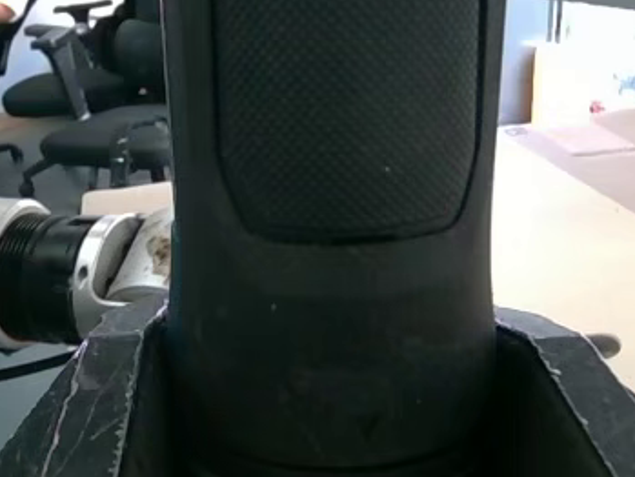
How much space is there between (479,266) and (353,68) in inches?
0.98

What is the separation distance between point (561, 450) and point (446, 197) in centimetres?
2.6

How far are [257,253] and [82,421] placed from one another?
0.022 m

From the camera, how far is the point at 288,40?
6.1cm

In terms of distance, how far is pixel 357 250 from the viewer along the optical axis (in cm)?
6.6

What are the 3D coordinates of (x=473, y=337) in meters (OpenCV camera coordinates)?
(0.016, 0.010, 0.075)

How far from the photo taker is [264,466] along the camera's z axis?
0.242ft

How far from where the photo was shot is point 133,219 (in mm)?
293

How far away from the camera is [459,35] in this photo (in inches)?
2.53

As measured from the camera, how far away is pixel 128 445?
62mm

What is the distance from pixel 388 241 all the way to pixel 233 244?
0.047 ft

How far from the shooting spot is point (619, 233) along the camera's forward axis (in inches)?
19.32

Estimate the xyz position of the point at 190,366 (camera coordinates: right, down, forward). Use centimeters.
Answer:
(-1.3, 1.3, 7.5)

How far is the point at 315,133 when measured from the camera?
0.206ft

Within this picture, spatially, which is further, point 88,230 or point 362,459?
point 88,230

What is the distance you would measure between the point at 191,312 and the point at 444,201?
0.027 meters

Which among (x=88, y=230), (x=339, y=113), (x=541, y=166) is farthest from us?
(x=541, y=166)

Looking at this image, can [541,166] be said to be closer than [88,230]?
No

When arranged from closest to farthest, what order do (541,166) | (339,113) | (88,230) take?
(339,113) → (88,230) → (541,166)

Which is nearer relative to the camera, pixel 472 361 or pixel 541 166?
pixel 472 361

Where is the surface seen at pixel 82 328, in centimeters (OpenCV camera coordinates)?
(-9.2, 3.5, 27.7)

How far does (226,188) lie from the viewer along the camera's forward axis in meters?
0.066
